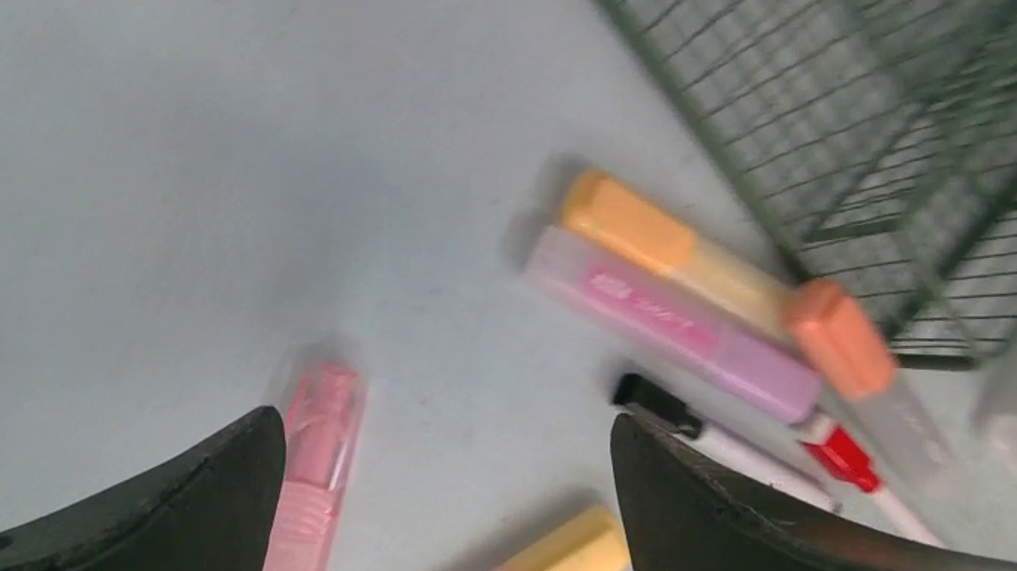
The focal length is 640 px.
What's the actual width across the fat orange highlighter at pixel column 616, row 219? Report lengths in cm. 1.8 cm, roughly.
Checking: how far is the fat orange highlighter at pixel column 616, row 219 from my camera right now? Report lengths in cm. Roughly 21.4 cm from the viewpoint.
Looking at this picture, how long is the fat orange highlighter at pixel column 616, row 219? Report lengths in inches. around 3.5 in
